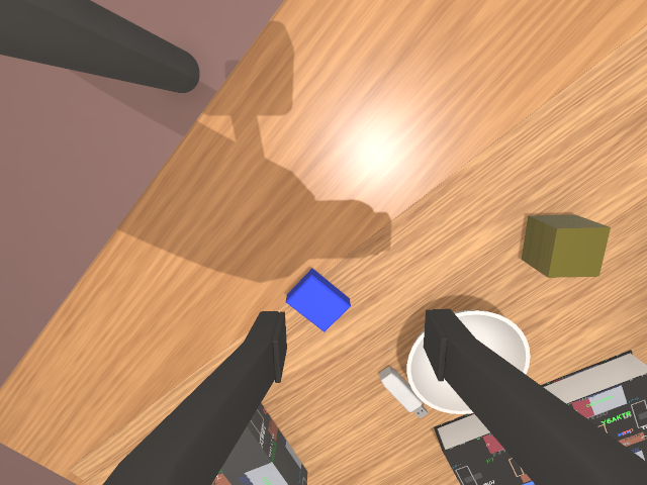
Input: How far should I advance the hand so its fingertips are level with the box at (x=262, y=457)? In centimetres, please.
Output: 7.3 centimetres
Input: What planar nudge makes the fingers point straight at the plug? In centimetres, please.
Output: 4.7 centimetres right, 11.2 centimetres down
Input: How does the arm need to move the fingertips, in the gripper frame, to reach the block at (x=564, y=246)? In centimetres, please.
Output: 13.4 centimetres right, 1.5 centimetres up, 7.5 centimetres forward
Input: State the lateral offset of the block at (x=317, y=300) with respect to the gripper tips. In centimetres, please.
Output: 1.9 centimetres left
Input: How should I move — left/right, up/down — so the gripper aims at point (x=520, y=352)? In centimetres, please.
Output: 12.8 centimetres right, 7.1 centimetres down
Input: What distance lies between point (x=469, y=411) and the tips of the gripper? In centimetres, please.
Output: 17.7 centimetres
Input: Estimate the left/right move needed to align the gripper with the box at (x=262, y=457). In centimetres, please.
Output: 6.1 centimetres left
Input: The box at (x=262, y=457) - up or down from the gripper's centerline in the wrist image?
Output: Down
